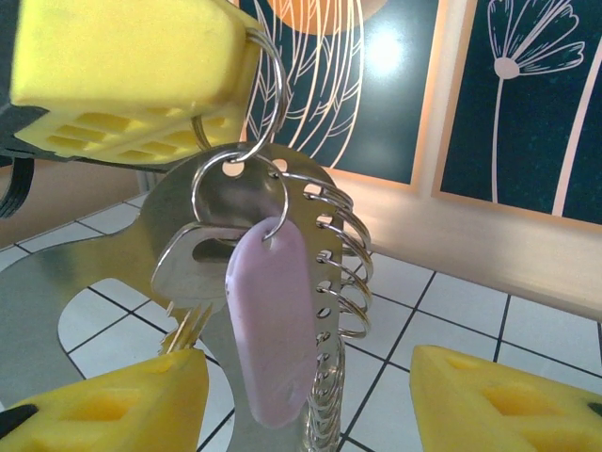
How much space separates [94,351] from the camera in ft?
1.336

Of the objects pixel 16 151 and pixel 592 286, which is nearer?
pixel 16 151

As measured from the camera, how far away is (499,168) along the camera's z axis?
18.71 inches

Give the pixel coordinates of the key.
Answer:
[273, 325]

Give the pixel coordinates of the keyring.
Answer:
(283, 92)

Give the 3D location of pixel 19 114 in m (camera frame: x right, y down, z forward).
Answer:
(-0.051, -0.021, 0.067)

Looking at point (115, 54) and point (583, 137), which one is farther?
point (583, 137)

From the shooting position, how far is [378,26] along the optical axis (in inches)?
19.08

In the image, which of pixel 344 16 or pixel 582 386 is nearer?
pixel 582 386

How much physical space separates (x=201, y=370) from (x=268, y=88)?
0.586 meters

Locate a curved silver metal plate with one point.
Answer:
(105,257)

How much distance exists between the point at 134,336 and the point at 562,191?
0.539 meters

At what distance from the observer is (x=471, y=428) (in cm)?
6.1

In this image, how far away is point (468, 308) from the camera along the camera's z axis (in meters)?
0.475

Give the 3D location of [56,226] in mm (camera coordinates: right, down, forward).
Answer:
(-457, -6, 690)

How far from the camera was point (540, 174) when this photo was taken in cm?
45.3

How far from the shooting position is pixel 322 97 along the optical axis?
56.7 centimetres

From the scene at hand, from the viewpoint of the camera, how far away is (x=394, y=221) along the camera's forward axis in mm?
582

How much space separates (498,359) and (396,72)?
0.374 metres

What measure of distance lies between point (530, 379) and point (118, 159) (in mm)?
108
